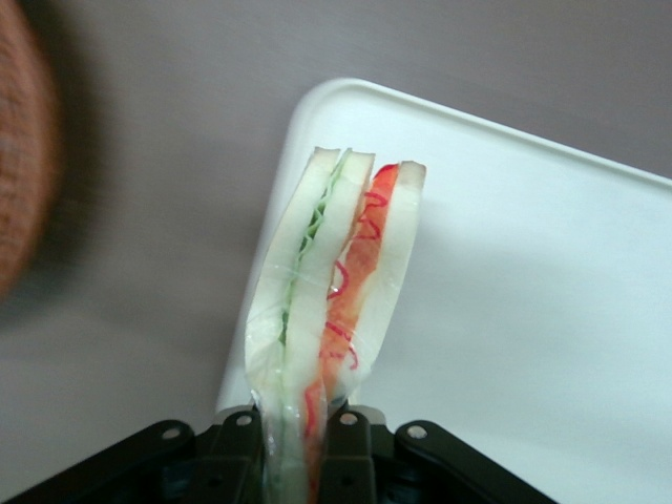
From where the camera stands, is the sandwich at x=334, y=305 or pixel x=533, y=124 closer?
the sandwich at x=334, y=305

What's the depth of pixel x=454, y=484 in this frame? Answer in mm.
91 mm

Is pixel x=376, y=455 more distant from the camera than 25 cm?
no

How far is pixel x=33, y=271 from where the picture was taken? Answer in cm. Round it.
28 cm

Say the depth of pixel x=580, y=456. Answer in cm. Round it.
30 cm

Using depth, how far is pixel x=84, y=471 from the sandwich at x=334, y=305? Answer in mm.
77 mm

